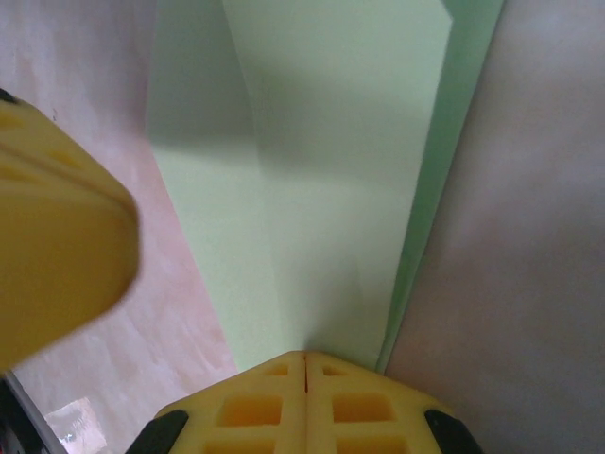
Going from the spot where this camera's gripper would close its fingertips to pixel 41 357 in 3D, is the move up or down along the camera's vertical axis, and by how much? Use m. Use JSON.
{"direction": "down", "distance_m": 0.043}

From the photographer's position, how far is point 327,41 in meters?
0.08

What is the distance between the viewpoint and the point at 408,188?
0.07m

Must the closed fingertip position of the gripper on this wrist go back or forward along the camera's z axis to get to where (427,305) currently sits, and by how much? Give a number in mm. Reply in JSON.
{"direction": "back", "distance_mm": 19}

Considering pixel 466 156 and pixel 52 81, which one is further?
pixel 52 81

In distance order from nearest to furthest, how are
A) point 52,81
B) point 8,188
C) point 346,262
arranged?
point 8,188
point 346,262
point 52,81

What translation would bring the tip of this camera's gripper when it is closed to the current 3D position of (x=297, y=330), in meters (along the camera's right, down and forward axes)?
(-0.002, -0.010, 0.001)

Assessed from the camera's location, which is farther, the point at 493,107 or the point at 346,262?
the point at 346,262

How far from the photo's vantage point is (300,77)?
82 millimetres

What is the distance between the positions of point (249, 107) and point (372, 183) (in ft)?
0.13

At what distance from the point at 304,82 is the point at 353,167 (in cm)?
2.2

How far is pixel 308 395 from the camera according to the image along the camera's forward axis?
0.07m

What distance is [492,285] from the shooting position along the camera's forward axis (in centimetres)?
6.6

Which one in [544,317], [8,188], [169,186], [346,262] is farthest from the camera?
[169,186]

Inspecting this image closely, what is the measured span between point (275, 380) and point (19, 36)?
0.685 feet

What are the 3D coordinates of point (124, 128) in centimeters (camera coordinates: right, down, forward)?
(-6.4, -3.7, 13.3)

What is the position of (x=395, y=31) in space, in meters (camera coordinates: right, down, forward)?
(0.017, -0.037, 0.069)

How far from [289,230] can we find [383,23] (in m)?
0.05

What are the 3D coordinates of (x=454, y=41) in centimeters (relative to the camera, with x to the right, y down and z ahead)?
(2.6, -3.3, 6.3)

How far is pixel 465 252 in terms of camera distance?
0.07 m

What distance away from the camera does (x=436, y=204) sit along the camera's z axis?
7.0 cm

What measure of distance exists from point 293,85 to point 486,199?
0.157ft

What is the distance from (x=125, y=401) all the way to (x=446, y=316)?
154 mm

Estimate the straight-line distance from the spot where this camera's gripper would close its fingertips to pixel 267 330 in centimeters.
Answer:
1.5

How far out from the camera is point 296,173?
3.45 inches

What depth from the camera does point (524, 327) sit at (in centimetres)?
6.4
